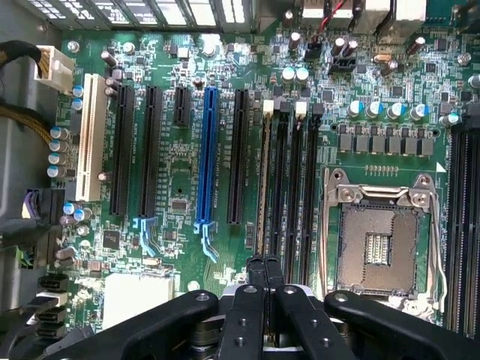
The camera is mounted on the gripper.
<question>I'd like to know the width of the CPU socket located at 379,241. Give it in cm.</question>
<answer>Around 4.9 cm, I'd say.</answer>
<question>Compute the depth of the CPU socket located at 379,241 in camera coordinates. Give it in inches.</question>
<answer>Maybe 7.6 in.</answer>
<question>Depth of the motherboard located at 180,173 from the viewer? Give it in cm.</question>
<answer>About 20.5 cm.</answer>
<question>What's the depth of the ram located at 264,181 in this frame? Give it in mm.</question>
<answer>I'd estimate 199 mm.</answer>
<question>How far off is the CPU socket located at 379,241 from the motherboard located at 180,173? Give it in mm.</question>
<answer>I'd say 141 mm.</answer>
